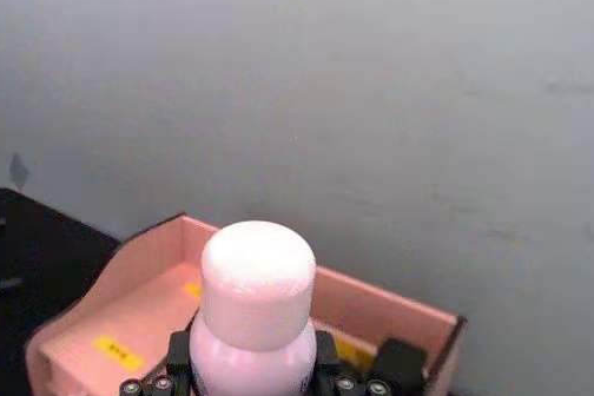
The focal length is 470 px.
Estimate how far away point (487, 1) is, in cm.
33.3
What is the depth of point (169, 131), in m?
0.58
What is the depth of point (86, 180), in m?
0.73
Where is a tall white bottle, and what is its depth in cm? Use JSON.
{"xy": [251, 332], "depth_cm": 12.7}
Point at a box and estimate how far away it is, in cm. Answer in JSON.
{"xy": [110, 338], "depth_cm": 38.5}
